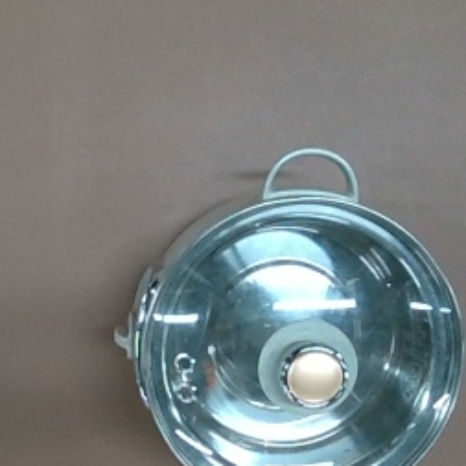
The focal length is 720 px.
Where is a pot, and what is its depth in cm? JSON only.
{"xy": [304, 349], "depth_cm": 48.8}
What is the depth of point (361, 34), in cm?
62.9
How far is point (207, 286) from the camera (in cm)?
62.1
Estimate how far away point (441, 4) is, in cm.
62.7
